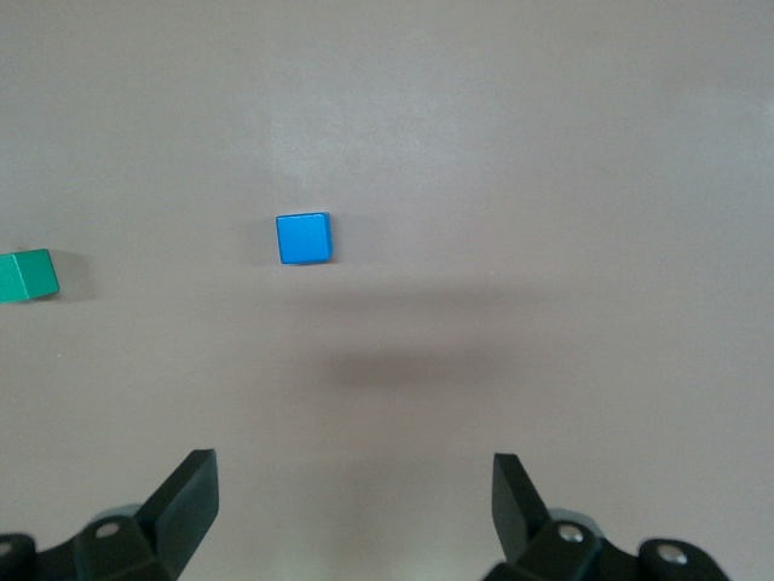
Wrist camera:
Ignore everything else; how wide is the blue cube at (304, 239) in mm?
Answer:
55 mm.
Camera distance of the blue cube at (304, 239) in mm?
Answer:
488 mm.
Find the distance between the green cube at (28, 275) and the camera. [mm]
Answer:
495 mm.
